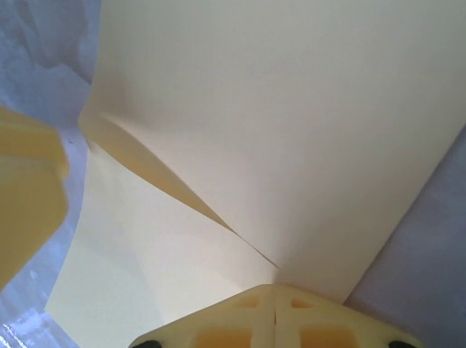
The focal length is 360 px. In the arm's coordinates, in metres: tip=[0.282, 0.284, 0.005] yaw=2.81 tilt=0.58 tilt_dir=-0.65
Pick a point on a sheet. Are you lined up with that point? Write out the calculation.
Sheet: at (303, 81)
Where the gripper would land: (278, 302)
Offset right in the picture ≈ 0.008 m
Offset up in the picture ≈ 0.056 m
Picture right, in the arm's axes = (cos(yaw), sin(yaw)) = (cos(2.81), sin(2.81)) = (-0.946, 0.326)
Picture up, in the arm's axes = (-sin(yaw), cos(yaw)) = (-0.326, -0.946)
Move = offset right * picture right + offset up * picture up = 0.008 * (-0.946, 0.326) + 0.056 * (-0.326, -0.946) = (-0.026, -0.050) m
Target = tip + move = (0.282, 0.284) + (-0.026, -0.050) = (0.256, 0.234) m
Length of the move = sqrt((-0.026)^2 + (-0.050)^2) = 0.056 m
Lined up (within 0.02 m)? 0.056 >= 0.02, so no
